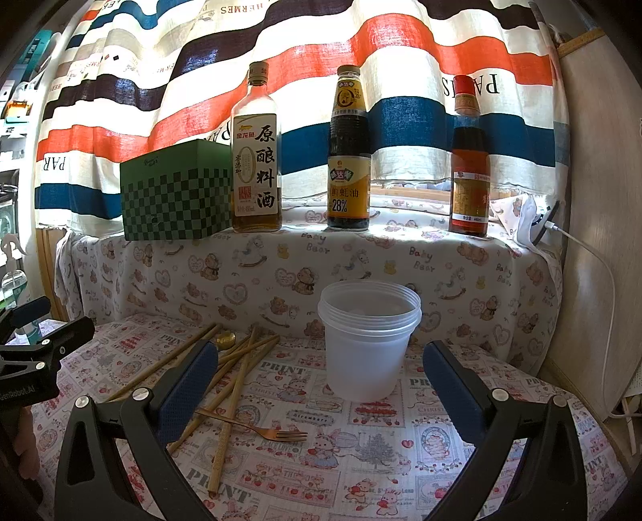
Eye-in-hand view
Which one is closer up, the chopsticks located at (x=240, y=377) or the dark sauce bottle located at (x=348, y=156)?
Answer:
the chopsticks
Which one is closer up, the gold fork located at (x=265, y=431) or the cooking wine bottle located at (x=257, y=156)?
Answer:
the gold fork
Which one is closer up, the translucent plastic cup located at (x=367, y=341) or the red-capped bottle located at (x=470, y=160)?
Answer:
the translucent plastic cup
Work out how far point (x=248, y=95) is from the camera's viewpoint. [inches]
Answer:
about 10.8 inches
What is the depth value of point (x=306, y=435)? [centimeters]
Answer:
about 17.4 centimeters
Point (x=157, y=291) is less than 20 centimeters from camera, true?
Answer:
nope
